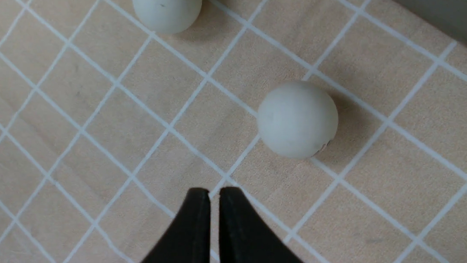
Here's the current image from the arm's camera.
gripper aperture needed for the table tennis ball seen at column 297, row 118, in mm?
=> 37 mm
